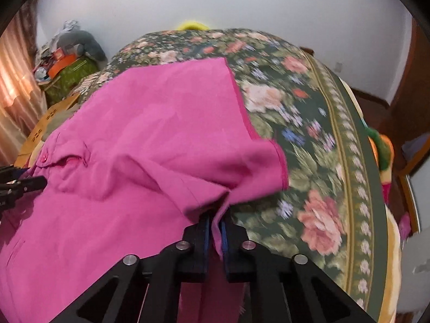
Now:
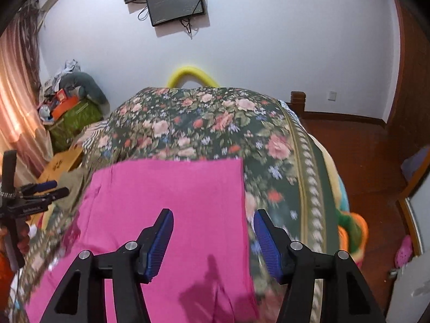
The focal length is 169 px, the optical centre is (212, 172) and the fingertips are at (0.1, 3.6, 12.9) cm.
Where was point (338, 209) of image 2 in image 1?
[364, 124]
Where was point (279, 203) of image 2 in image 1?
[306, 99]
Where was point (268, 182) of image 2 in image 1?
[290, 84]
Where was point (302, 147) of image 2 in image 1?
[319, 68]
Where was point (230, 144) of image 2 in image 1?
[245, 56]
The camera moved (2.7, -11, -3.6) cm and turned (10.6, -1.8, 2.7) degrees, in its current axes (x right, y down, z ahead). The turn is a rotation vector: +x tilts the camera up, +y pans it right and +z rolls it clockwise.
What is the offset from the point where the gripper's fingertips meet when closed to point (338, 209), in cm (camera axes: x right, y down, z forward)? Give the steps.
Same point in image 1: (364, 124)
Lens distortion: too large to triangulate
Estimated depth ≈ 20.3 cm
Right of the camera ≈ 19.4 cm
Down from the camera ≈ 5.7 cm
From the fingertips = (right, down, depth) - fingertips = (19.4, 5.7, 20.3) - (0.1, 3.6, 12.9) = (19.3, 2.1, 7.4) cm
Between the fingers? no
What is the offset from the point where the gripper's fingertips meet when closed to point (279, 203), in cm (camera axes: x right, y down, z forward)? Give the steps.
Same point in image 1: (306, 99)
Lens distortion: too large to triangulate
Estimated depth ≈ 23.0 cm
Right of the camera ≈ 9.8 cm
Down from the camera ≈ 4.5 cm
From the fingertips = (right, down, depth) - fingertips = (9.8, 4.5, 23.0) - (0.1, 3.6, 12.9) = (9.7, 0.9, 10.1) cm
Between the fingers? no
